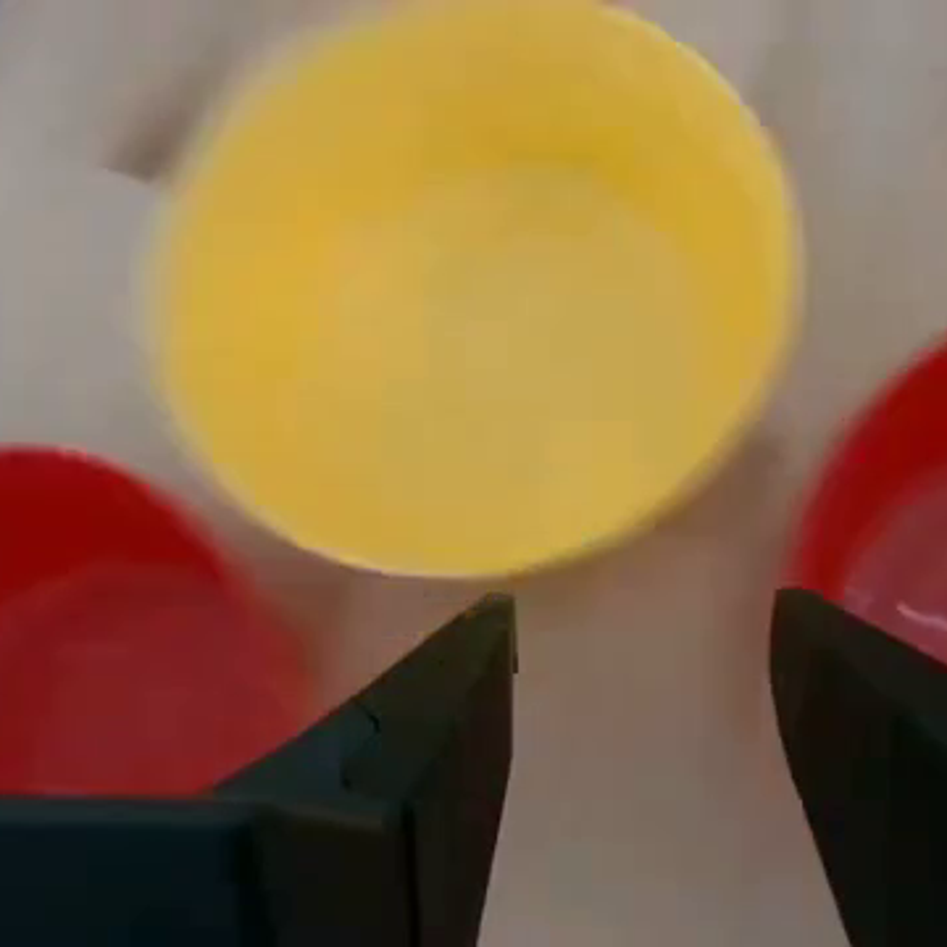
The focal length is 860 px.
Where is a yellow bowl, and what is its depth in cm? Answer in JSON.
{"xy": [472, 277], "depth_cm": 19.9}
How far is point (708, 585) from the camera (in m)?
0.18
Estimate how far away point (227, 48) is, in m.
0.23
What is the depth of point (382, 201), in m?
0.20
